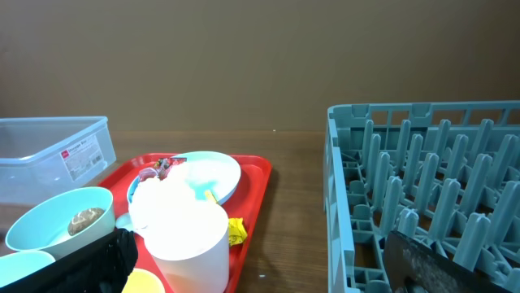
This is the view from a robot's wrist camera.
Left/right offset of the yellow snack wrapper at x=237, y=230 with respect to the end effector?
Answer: left 0.026 meters
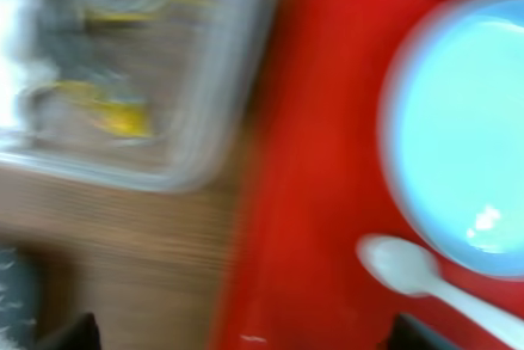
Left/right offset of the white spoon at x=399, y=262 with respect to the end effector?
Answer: right 0.102 meters
